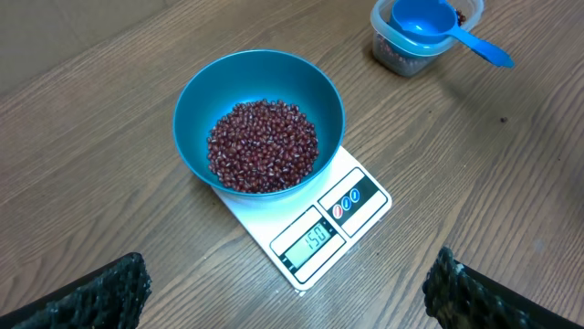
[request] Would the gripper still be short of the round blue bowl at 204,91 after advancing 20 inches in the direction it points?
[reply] No
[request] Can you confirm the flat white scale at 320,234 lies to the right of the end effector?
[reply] Yes
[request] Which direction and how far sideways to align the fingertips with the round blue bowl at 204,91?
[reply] Left 3.8 inches
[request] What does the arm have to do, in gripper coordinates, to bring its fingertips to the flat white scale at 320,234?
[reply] Right 1.2 inches, down 5.5 inches, forward 7.5 inches
